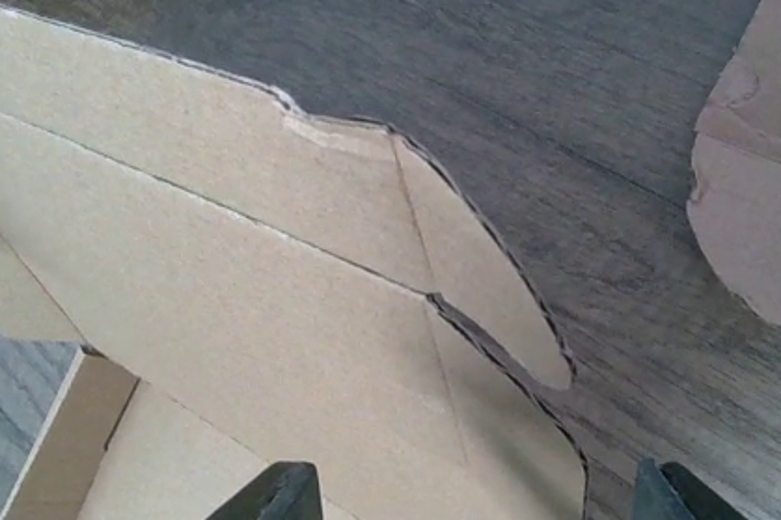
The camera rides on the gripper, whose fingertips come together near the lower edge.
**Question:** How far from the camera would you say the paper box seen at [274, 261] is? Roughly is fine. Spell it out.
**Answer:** one hundred twenty-two millimetres

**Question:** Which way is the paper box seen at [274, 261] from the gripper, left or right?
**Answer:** left

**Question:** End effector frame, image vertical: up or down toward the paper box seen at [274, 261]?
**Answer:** up

